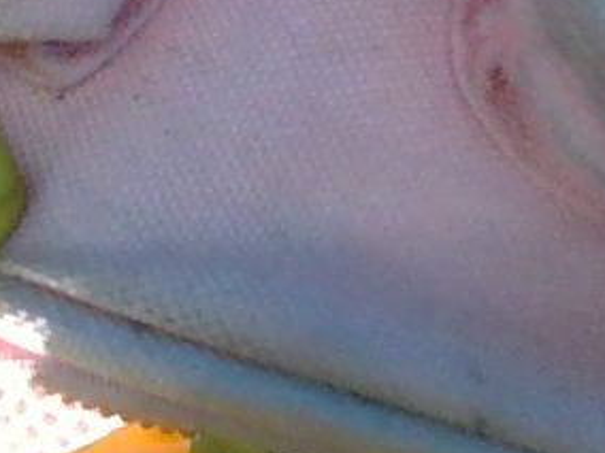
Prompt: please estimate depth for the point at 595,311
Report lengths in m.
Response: 0.071 meters

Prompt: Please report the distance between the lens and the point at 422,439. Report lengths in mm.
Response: 70 millimeters

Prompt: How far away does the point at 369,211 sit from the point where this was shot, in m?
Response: 0.072 meters

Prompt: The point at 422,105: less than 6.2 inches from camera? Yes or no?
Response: yes

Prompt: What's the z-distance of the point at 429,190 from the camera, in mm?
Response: 72 millimeters

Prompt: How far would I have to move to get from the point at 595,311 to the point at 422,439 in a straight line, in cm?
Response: 1.8 centimeters

